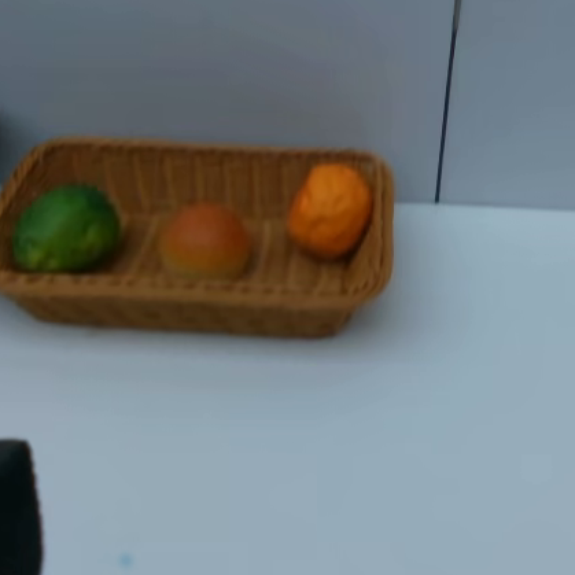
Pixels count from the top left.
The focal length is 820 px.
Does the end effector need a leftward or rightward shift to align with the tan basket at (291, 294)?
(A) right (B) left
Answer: B
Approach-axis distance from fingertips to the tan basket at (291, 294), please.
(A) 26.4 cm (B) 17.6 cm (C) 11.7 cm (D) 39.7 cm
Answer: D
